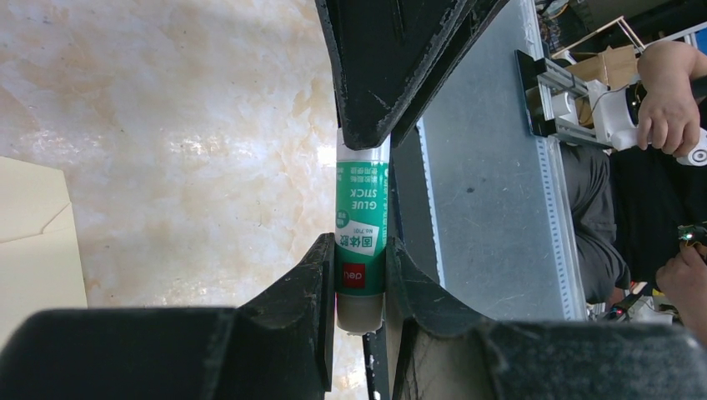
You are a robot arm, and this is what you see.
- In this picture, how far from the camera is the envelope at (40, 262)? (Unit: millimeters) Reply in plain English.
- The envelope at (40, 262) lies at roughly 197 mm from the camera.
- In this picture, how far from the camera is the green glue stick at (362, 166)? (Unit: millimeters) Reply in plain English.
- The green glue stick at (362, 166) lies at roughly 125 mm from the camera.
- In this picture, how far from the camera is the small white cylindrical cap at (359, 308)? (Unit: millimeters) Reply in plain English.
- The small white cylindrical cap at (359, 308) lies at roughly 128 mm from the camera.
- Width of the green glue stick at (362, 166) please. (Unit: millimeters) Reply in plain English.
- Width-wise, the green glue stick at (362, 166) comes in at 18 mm.
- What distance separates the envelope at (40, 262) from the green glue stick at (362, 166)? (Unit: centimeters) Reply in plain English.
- The distance separating the envelope at (40, 262) and the green glue stick at (362, 166) is roughly 19.7 cm.
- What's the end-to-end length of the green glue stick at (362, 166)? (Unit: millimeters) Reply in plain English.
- Tip to tip, the green glue stick at (362, 166) measures about 65 mm.
